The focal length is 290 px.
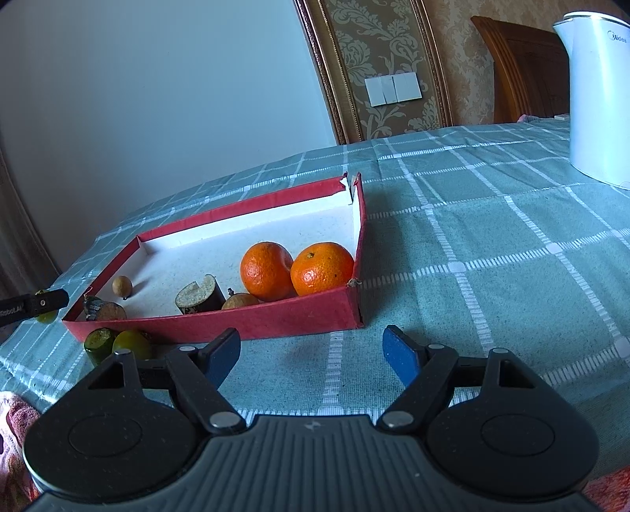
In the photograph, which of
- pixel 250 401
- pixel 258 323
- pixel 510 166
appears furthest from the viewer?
pixel 510 166

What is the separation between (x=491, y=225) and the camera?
22.1 cm

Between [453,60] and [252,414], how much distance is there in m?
1.09

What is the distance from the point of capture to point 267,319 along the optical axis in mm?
172

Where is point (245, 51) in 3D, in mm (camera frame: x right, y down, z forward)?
(-191, -612, 678)

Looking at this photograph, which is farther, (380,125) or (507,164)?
(380,125)

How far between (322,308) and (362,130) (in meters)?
0.76

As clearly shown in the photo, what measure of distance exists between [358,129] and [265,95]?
0.29 m

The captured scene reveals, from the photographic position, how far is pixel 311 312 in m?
0.17

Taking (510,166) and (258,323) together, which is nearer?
(258,323)

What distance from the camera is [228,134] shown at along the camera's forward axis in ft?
2.63

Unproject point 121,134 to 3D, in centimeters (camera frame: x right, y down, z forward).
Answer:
(-61.9, -41.7, 74.6)

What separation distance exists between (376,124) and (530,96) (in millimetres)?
605

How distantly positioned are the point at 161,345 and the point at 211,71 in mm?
819

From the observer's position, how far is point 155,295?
0.28m

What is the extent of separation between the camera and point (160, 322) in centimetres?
18.4

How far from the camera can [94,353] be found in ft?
0.60

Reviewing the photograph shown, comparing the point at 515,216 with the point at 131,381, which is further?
the point at 515,216

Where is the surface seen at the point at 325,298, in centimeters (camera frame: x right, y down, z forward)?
(0.8, 1.9, 16.1)

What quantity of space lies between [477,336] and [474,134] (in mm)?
483

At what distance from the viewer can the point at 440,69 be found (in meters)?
0.71

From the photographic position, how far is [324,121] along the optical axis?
80.8 centimetres

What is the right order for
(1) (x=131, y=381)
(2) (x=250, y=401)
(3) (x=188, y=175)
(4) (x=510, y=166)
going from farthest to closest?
(3) (x=188, y=175)
(4) (x=510, y=166)
(2) (x=250, y=401)
(1) (x=131, y=381)
